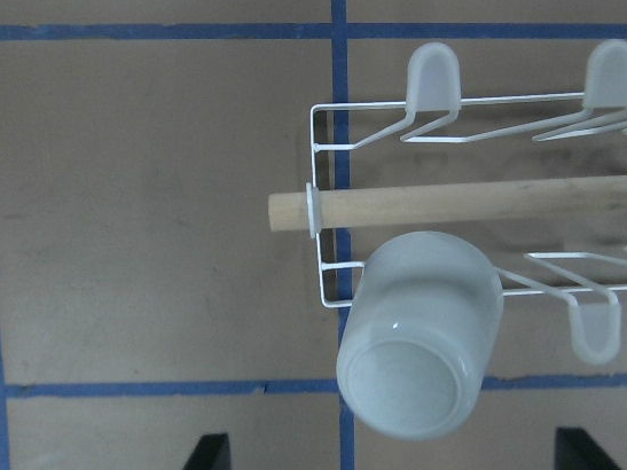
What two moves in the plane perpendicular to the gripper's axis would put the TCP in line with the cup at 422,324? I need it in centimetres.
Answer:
Go 1.7 cm right and 2.2 cm up.
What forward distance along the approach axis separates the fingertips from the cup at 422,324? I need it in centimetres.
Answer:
5.5 cm forward.
